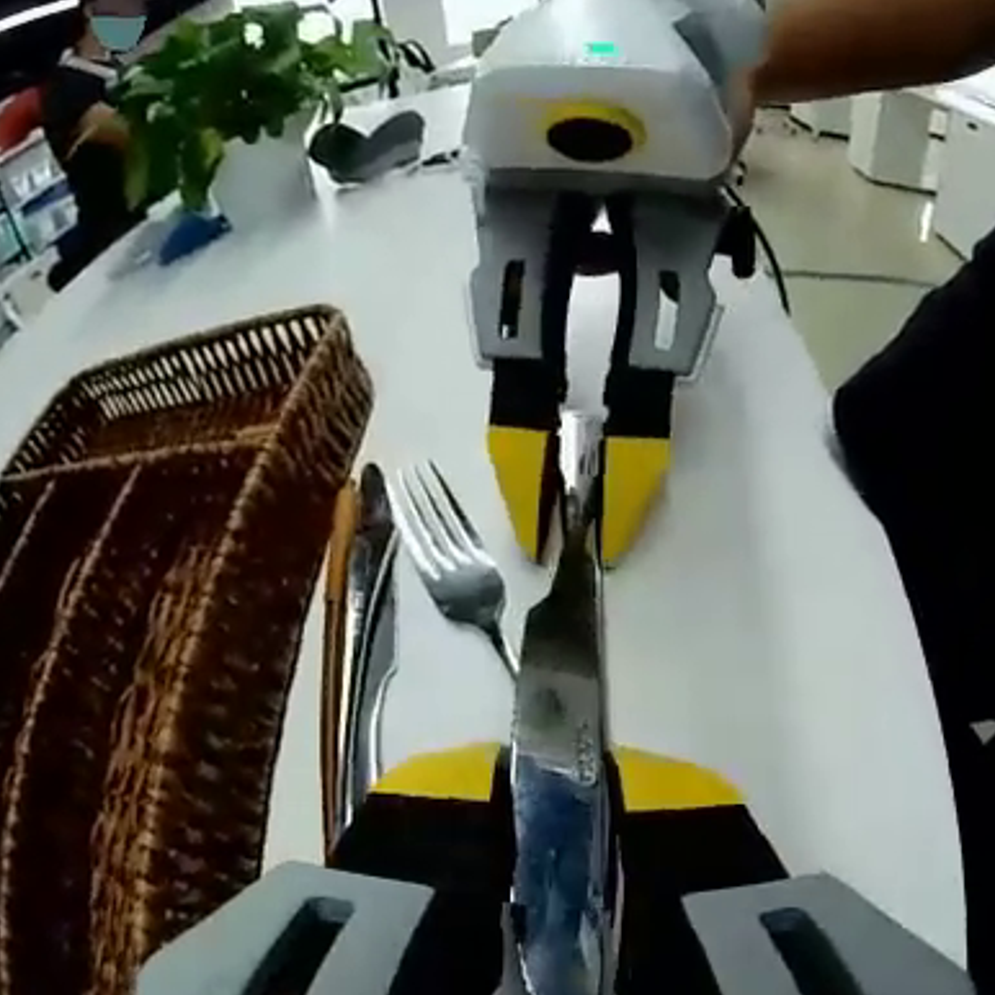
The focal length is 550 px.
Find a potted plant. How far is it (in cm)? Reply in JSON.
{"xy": [235, 86], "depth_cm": 39.2}
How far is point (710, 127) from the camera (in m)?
0.110
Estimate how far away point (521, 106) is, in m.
0.107
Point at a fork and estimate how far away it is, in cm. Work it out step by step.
Location: (454, 550)
Endpoints: (428, 590), (488, 554)
Apparent span = sqrt((488 - 428)^2 + (590 - 554)^2) = 70 px
Actual span ≈ 2.6 cm
Distance from the camera = focal length * actual span / apparent span = 550 * 2.6 / 70 = 20.4 cm
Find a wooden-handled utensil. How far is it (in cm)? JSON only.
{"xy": [341, 640], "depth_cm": 17.9}
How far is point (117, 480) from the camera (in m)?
0.198
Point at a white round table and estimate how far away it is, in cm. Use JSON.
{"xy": [790, 589], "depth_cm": 18.0}
